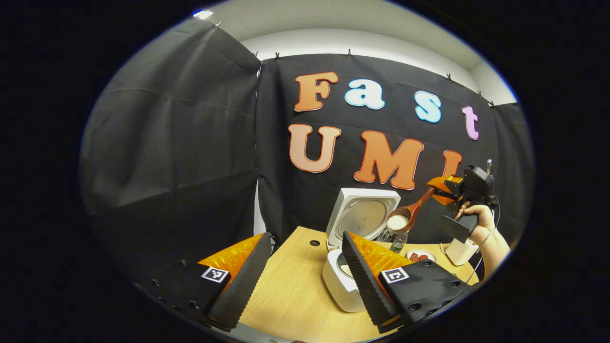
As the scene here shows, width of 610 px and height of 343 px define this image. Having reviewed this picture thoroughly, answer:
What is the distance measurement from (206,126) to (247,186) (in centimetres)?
51.0

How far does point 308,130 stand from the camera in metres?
0.86

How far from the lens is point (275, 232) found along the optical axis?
3.648 feet

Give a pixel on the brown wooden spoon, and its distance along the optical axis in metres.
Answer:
[407,214], 0.321 metres

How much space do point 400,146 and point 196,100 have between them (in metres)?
1.03

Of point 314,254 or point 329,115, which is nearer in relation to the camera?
point 314,254

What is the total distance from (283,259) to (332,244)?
10.57 inches

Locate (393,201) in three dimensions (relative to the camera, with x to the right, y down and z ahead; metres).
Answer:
(0.294, 0.105, 0.436)

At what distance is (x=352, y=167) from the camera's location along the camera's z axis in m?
0.80

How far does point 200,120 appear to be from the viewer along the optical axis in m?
0.52

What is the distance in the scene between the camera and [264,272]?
46.2 centimetres

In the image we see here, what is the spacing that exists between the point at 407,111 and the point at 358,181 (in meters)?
0.54

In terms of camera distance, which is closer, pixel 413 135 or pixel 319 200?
pixel 413 135

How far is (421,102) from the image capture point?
0.59 metres

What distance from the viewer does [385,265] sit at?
0.253 feet

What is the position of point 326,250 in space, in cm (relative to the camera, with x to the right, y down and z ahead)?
(11.0, 44.3, 68.0)

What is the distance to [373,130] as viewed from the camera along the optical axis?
728 mm

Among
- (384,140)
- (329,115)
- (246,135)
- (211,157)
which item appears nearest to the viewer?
(211,157)
